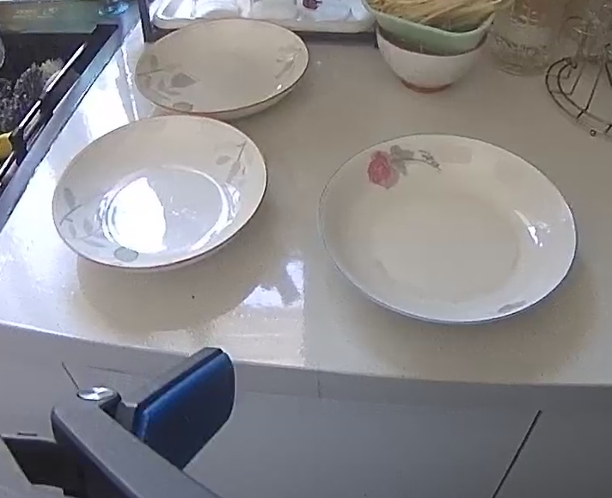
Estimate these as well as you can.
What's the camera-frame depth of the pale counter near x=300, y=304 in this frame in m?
0.482
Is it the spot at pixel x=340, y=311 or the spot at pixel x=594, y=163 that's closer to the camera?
spot at pixel x=340, y=311
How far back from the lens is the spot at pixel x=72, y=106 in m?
0.666
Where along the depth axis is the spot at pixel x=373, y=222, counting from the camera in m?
0.525
